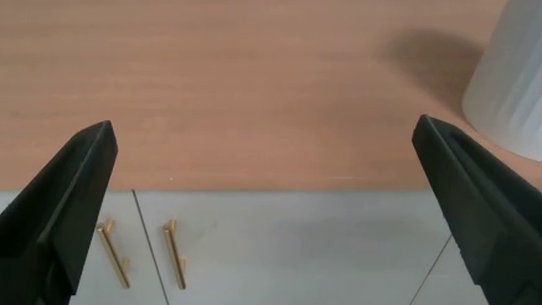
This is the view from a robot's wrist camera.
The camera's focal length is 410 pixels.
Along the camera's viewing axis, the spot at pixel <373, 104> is 53 centimeters out.
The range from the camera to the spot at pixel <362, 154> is 46 centimeters.
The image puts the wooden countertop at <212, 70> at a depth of 58 centimeters.
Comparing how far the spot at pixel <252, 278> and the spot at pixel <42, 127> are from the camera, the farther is the spot at pixel <252, 278>.
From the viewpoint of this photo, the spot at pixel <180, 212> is 48 centimeters away.
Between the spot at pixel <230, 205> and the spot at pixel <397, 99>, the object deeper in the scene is the spot at pixel <397, 99>.
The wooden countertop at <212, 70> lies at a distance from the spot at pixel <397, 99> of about 26 centimeters.
